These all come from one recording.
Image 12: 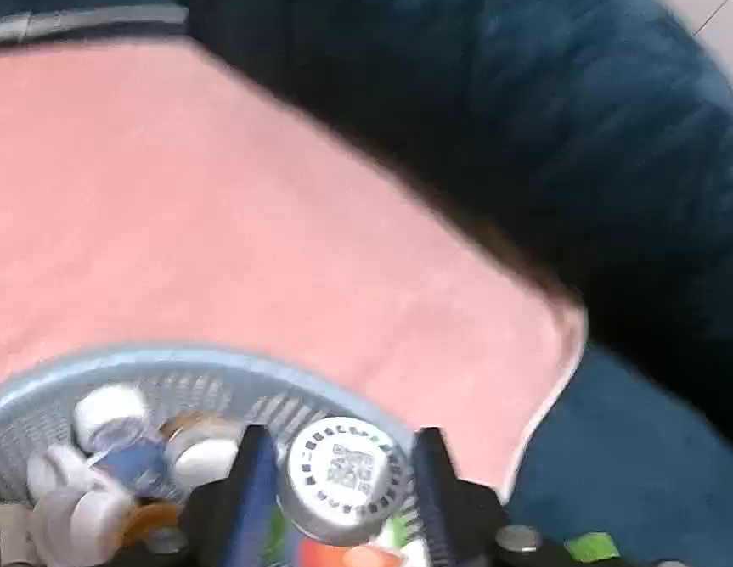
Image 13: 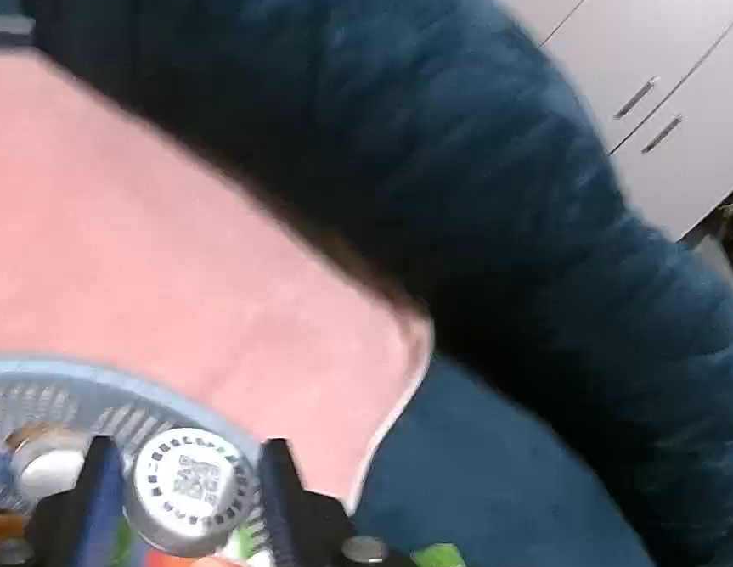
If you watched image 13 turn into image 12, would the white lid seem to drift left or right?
right
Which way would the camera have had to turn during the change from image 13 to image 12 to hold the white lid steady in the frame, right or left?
right
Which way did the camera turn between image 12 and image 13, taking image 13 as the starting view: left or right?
left
